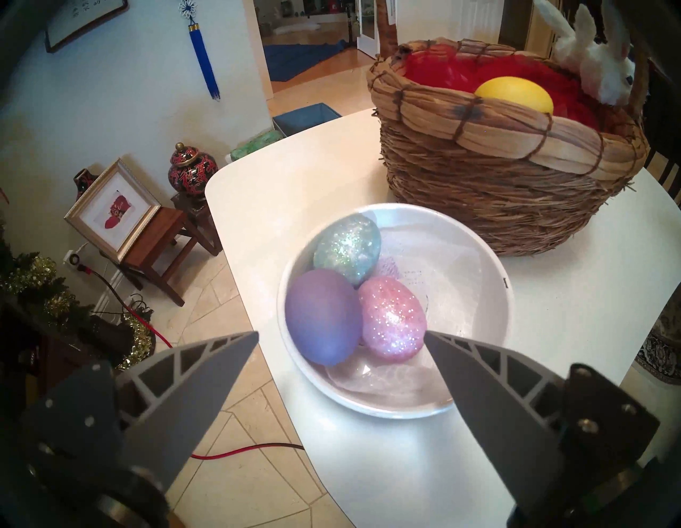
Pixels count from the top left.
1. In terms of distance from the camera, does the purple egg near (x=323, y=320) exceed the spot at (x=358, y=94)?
No.
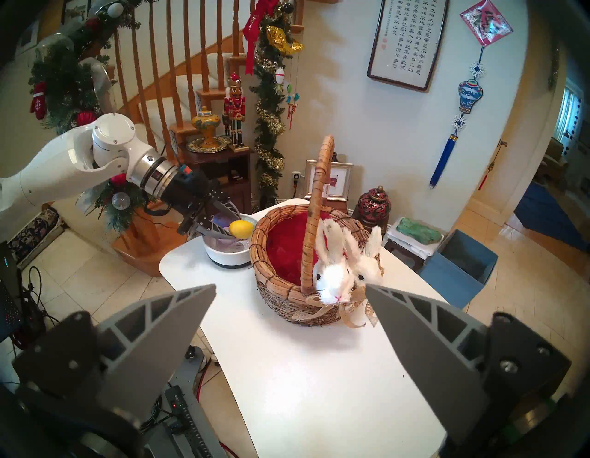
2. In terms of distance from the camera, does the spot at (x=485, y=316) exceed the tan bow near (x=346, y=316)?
Yes.
